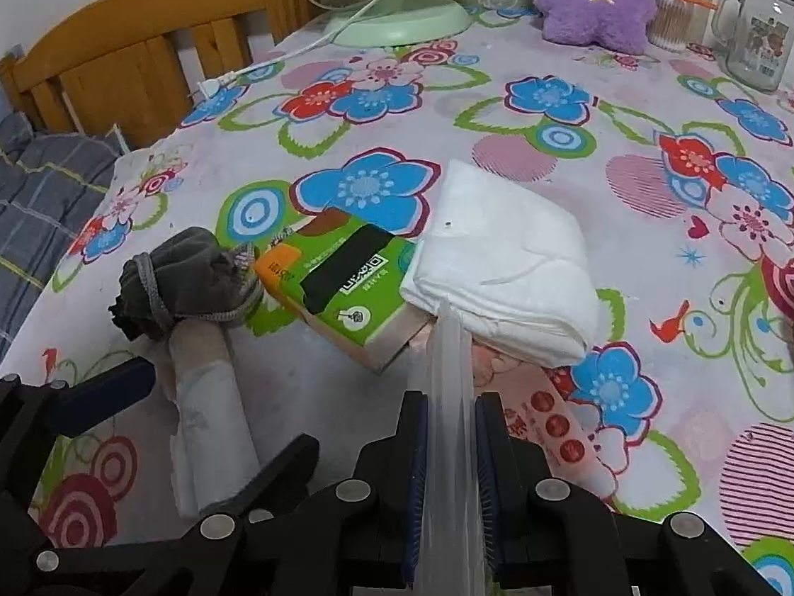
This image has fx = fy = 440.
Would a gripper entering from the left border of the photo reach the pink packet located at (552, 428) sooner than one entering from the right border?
No
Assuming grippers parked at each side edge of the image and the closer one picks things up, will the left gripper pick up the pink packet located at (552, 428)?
No
